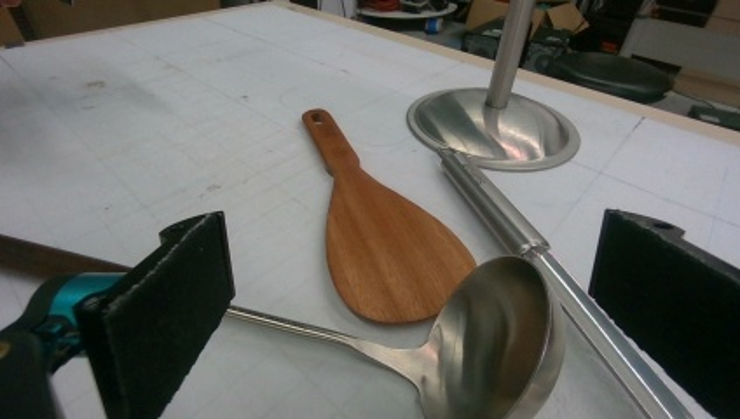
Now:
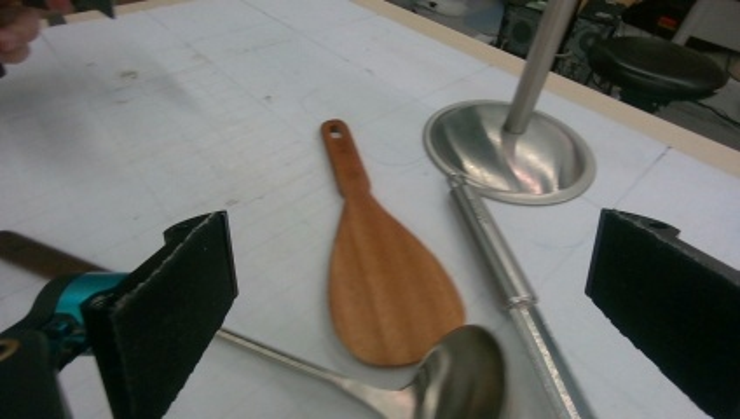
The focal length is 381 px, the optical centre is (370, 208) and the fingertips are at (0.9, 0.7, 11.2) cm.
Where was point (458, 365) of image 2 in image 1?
[483, 306]
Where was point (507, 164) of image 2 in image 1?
[493, 139]
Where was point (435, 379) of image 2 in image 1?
[458, 326]
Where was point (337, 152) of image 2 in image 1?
[322, 136]
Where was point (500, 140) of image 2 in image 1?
[482, 120]
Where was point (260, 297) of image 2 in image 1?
[253, 272]
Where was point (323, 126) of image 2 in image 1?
[305, 115]
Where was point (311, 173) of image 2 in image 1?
[296, 157]
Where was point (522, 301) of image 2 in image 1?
[534, 247]
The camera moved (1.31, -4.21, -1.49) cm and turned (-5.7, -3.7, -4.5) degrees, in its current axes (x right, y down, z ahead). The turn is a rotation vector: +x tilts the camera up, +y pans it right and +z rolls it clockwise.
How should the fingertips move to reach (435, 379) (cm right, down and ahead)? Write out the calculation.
Match in image 1: (458, 326)
Lens distortion: small
With the camera's turn undone = (458, 326) rotated by (5.7, 3.7, 4.5) degrees = (474, 295)
Disparity in y = 295 - 379 = -84 px
Pixels from centre = 295 - 208 = 87 px
Depth = (focal length * move down - pixels from centre * move ahead) / disparity = (381 * (-4.21) - 87 * (-1.49)) / (-84) = (-1604.01 - (-129.63)) / (-84) = -1474.38 / (-84) = 17.6 cm
Right of the camera = (x - centre x) * depth / focal length = (435 - 370) * 17.6 / 381 = 3.0 cm
Down from the camera = (y - centre y) * depth / focal length = (379 - 208) * 17.6 / 381 = 7.9 cm
Offset = (right, down, depth) - fingertips = (3.0, 7.9, 17.6) - (0.9, 0.7, 11.2) = (2.1, 7.2, 6.4) cm
Between the fingers? no
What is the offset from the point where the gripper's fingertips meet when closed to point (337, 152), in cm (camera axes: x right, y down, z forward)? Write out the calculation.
Match in image 1: (322, 136)
Lens distortion: small
With the camera's turn undone = (322, 136) rotated by (5.7, 3.7, 4.5) degrees = (353, 94)
Disparity in y = 94 - 152 = -58 px
Pixels from centre = 94 - 208 = -114 px
Depth = (focal length * move down - pixels from centre * move ahead) / disparity = (381 * (-4.21) - (-114) * (-1.49)) / (-58) = (-1604.01 - 169.86) / (-58) = -1773.87 / (-58) = 30.6 cm
Right of the camera = (x - centre x) * depth / focal length = (337 - 370) * 30.6 / 381 = -2.7 cm
Down from the camera = (y - centre y) * depth / focal length = (152 - 208) * 30.6 / 381 = -4.5 cm
Offset = (right, down, depth) - fingertips = (-2.7, -4.5, 30.6) - (0.9, 0.7, 11.2) = (-3.6, -5.2, 19.4) cm
Between the fingers? no
